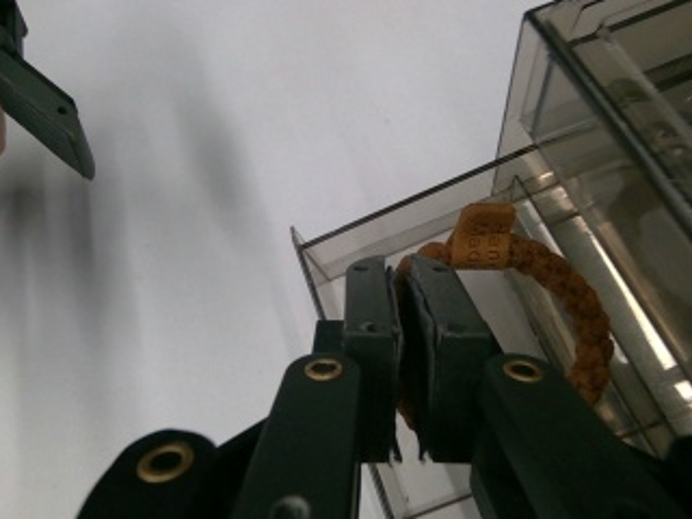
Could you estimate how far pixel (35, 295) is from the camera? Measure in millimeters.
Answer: It's roughly 223 millimeters from the lens.
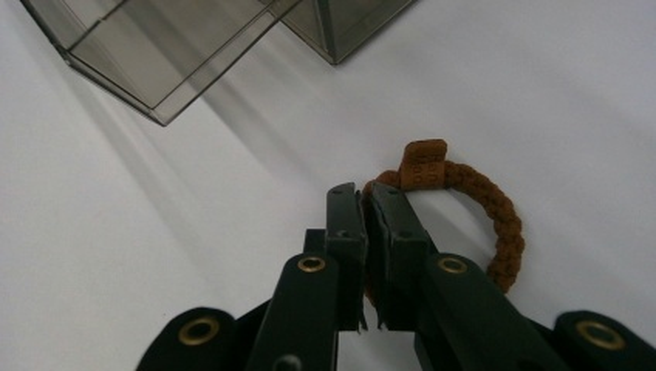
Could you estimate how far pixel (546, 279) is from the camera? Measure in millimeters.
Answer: It's roughly 102 millimeters from the lens.
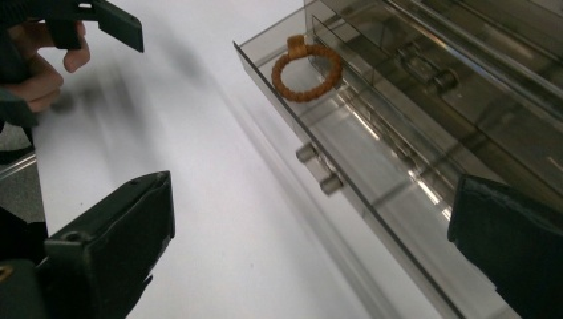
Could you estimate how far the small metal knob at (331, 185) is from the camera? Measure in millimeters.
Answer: It's roughly 164 millimeters from the lens.
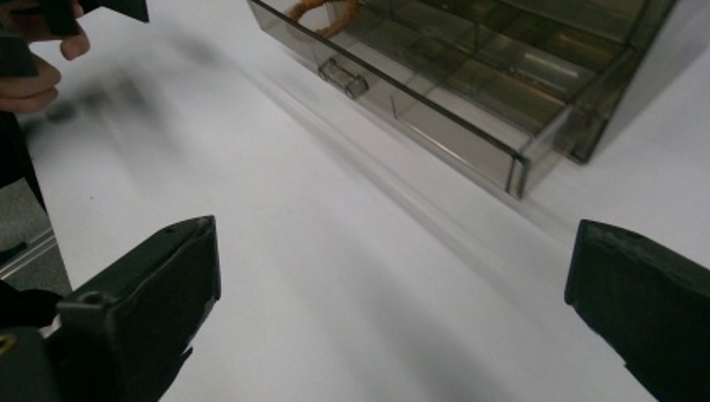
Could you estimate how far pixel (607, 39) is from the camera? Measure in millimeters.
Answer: It's roughly 152 millimeters from the lens.
